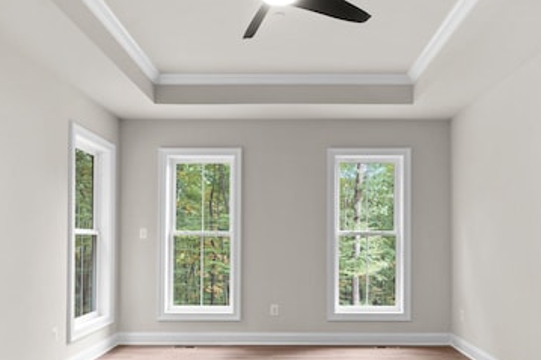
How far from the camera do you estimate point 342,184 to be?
19.3 feet

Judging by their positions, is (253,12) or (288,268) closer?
(253,12)

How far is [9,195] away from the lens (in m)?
3.62

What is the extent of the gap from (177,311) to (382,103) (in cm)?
306

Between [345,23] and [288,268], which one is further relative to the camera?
[288,268]

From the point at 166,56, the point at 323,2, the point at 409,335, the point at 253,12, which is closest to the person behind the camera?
the point at 323,2

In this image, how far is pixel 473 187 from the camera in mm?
5026

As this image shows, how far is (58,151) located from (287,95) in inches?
83.3

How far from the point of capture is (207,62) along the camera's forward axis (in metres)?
4.86

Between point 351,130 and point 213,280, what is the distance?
7.35ft

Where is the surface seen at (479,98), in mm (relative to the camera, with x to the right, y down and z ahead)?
(1927, -737, 4926)

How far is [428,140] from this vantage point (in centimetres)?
580

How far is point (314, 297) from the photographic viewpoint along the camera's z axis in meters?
5.65

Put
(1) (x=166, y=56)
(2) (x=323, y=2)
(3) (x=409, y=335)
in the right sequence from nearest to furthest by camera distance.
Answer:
(2) (x=323, y=2), (1) (x=166, y=56), (3) (x=409, y=335)

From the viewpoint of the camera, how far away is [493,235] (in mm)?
4501

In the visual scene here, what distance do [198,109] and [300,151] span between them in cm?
119

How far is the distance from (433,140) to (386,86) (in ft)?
3.23

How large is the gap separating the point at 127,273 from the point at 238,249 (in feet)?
4.05

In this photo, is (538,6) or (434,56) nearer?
(538,6)

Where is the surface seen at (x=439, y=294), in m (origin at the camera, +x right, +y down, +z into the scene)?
(1.84, 1.25, 5.63)

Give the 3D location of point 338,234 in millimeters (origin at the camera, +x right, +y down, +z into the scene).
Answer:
(743, 598, 5748)

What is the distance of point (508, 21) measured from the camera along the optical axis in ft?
10.9

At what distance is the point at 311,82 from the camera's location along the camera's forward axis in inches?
204
